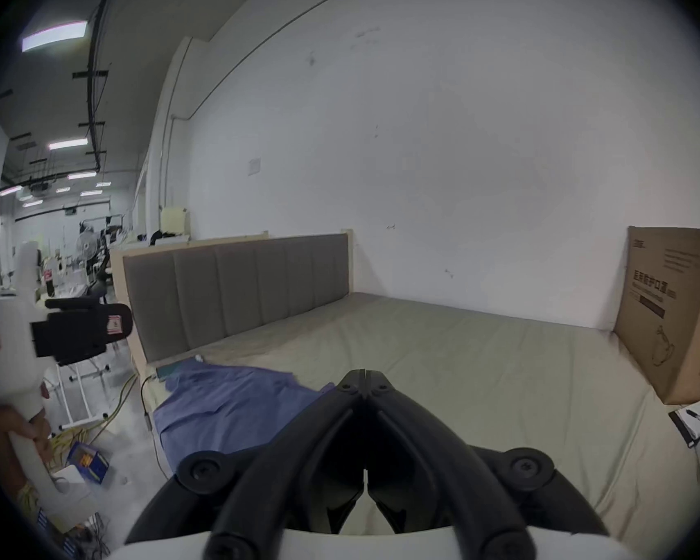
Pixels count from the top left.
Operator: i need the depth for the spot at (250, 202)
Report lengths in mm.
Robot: 1981 millimeters.
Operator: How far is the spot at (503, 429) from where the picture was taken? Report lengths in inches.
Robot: 13.5 inches.
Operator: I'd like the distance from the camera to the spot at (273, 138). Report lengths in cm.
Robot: 166.9 centimeters.
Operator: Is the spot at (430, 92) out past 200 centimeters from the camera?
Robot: No.
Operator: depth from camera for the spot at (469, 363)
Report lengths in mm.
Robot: 601 millimeters.
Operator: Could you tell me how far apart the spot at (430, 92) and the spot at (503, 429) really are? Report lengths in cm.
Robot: 144.4 centimeters.
